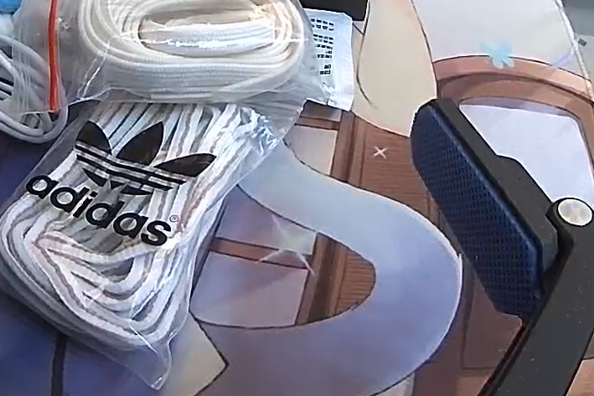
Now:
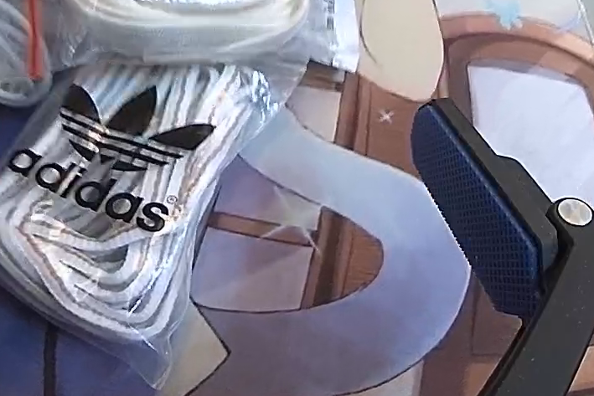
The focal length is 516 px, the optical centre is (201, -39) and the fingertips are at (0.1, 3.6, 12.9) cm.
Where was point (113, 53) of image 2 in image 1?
[124, 92]
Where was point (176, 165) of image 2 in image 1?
[179, 190]
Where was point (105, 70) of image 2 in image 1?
[117, 109]
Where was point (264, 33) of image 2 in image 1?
[262, 75]
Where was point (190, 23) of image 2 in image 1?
[194, 65]
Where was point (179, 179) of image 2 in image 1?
[181, 202]
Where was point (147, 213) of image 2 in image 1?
[151, 230]
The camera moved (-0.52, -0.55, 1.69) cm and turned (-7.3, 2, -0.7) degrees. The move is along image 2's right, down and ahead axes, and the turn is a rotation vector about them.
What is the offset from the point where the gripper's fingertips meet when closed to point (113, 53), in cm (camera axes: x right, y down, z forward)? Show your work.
In image 1: (124, 92)
Lens distortion: too large to triangulate
Estimated depth ~ 14.7 cm
Right of the camera = (x - centre x) * depth / focal length = (113 - 201) * 14.7 / 516 = -2.5 cm
Down from the camera = (y - centre y) * depth / focal length = (53 - (-39)) * 14.7 / 516 = 2.6 cm
Offset = (right, down, depth) - fingertips = (-2.5, 2.6, 14.7) - (0.1, 3.6, 12.9) = (-2.6, -1.0, 1.8) cm
Between the fingers? no
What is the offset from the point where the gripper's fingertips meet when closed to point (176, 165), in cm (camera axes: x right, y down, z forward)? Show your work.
In image 1: (179, 190)
Lens distortion: too large to triangulate
Estimated depth ~ 12.5 cm
Right of the camera ~ -0.6 cm
Down from the camera ~ 5.2 cm
Offset = (right, down, depth) - fingertips = (-0.6, 5.2, 12.5) - (0.1, 3.6, 12.9) = (-0.7, 1.6, -0.4) cm
Between the fingers? maybe
